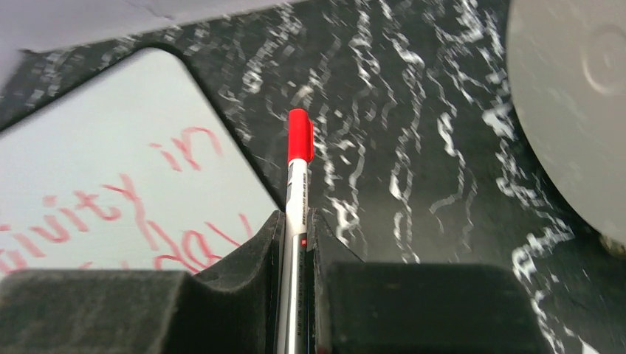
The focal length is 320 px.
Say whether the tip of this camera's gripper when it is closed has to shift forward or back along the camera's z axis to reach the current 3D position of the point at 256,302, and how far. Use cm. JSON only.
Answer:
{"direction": "back", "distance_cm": 8.1}

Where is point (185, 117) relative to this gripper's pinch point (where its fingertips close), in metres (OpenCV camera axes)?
(-0.076, -0.059, 0.059)

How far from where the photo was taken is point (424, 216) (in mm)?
301

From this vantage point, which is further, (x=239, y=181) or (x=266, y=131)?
(x=266, y=131)

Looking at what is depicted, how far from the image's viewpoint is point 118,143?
205mm

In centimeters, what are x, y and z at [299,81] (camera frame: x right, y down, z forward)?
(-1.9, -13.4, 43.3)

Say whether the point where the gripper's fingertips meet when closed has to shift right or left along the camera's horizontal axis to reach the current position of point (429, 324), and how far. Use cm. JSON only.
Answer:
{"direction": "right", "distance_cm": 1.9}

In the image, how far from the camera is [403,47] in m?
0.418

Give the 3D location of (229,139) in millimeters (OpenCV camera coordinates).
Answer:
(-57, -28, 220)

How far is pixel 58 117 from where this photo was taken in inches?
7.58

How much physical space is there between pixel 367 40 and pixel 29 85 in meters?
0.646

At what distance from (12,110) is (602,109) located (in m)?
0.829

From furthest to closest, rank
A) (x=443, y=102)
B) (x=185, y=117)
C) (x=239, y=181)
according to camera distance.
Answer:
(x=443, y=102)
(x=239, y=181)
(x=185, y=117)

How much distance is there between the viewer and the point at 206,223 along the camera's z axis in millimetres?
235

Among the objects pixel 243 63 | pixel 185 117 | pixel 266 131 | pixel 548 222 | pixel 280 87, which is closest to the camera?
pixel 185 117

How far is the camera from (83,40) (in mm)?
648

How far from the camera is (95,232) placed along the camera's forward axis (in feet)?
0.723

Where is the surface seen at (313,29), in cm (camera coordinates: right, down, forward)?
(0.0, -22.8, 48.2)

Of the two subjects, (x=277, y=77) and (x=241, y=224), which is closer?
(x=241, y=224)

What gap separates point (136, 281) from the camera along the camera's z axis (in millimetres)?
34

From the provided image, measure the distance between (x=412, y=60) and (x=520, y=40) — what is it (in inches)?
5.75

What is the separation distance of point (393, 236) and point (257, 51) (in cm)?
35.3

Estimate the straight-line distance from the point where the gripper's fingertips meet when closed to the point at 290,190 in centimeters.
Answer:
1.4

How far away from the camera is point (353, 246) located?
0.303 metres

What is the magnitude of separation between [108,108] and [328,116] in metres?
0.244

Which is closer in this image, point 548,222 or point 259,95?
point 548,222

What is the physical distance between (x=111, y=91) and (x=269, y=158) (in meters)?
0.200
